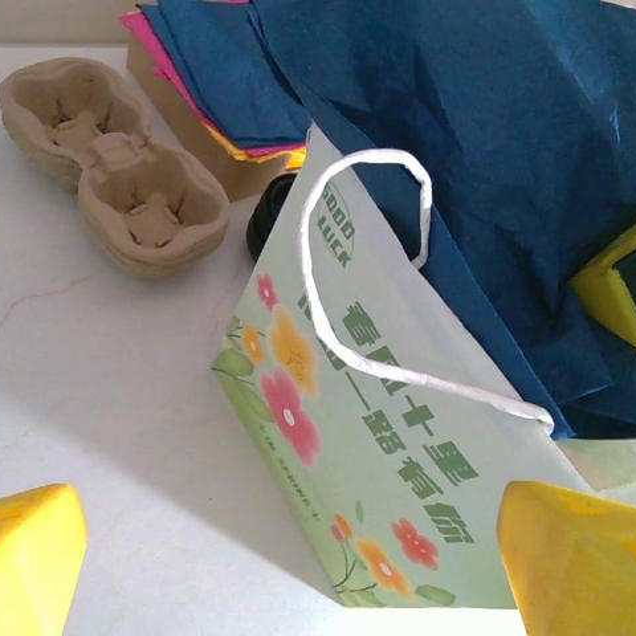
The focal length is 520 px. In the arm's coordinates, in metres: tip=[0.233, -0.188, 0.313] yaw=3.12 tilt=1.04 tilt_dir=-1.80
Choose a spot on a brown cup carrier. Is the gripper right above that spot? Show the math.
Brown cup carrier: pixel (115, 166)
Where the gripper would land: (137, 600)
Gap right in the picture ≈ -0.066 m
Gap up in the picture ≈ 0.298 m
Picture right, in the arm's axes = (cos(yaw), sin(yaw)) = (cos(3.12), sin(3.12)) = (-1.000, 0.022)
Picture up, in the arm's axes = (-sin(yaw), cos(yaw)) = (-0.022, -1.000)
Move = gap right × picture right + gap up × picture up = -0.066 × (-1.000, 0.022) + 0.298 × (-0.022, -1.000) = (0.059, -0.299) m
Goal = tip + move = (0.233, -0.188) + (0.059, -0.299) = (0.292, -0.487) m
Length of the move = √(0.059² + (-0.299)²) = 0.305 m
Lined up (within 0.02 m)? 0.305 ≥ 0.02, so no
